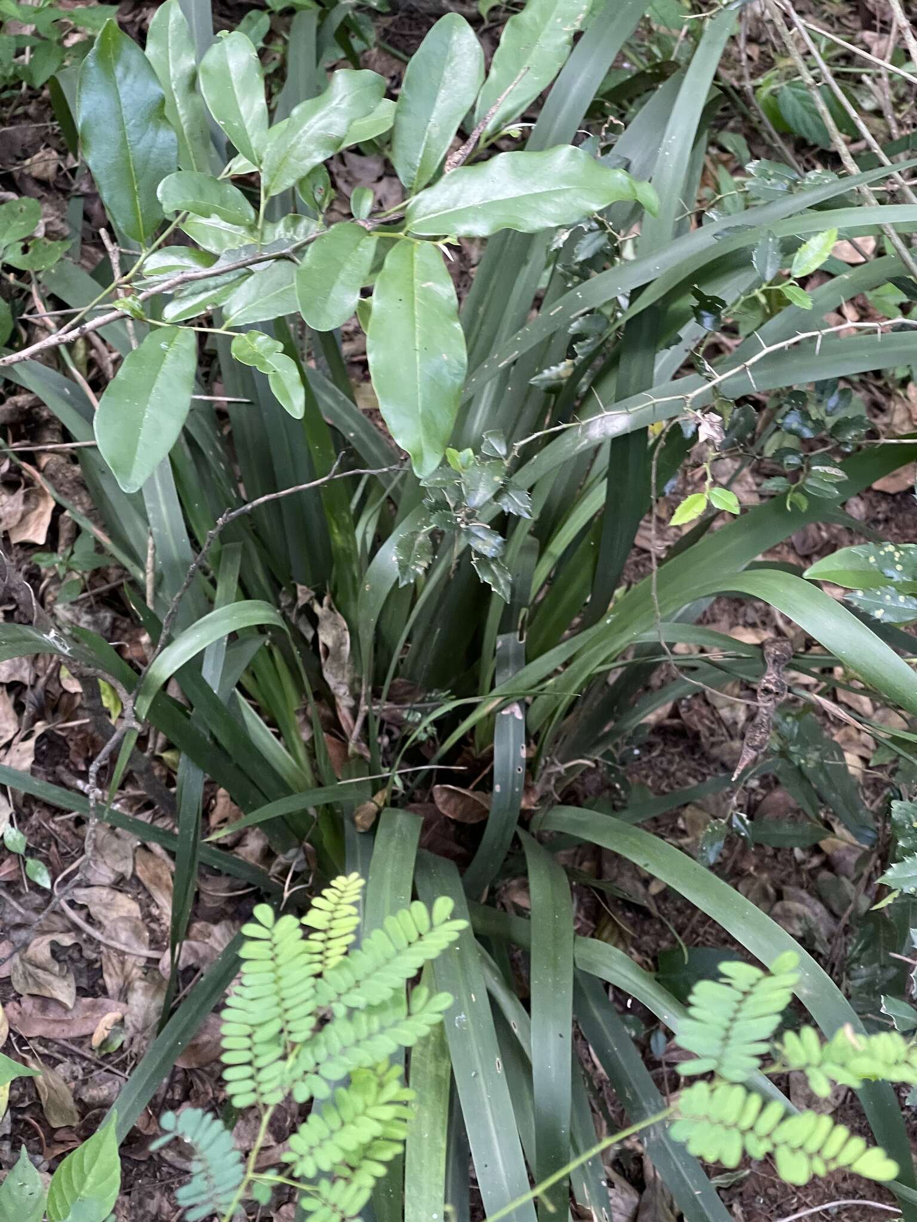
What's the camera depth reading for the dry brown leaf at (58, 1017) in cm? 76.8
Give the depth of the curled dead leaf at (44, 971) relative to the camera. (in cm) 77.9
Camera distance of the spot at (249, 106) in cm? 47.6
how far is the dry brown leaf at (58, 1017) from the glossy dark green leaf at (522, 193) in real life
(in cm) 62.8
